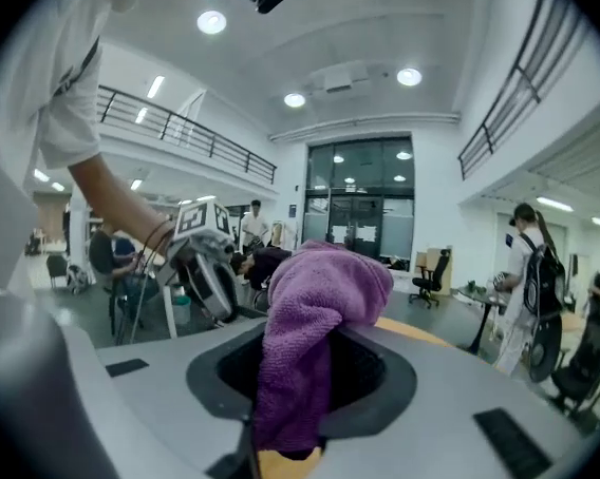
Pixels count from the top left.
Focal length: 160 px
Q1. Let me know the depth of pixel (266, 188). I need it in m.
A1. Somewhere near 4.96 metres.

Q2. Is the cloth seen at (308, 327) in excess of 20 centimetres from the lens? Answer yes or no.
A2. no

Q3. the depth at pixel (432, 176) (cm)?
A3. Looks like 317 centimetres.

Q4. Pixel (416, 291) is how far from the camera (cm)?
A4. It's roughly 308 centimetres from the lens.

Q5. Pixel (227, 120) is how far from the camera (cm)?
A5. I'd say 364 centimetres.

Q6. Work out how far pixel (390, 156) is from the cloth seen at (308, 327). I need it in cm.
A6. The distance is about 519 centimetres.

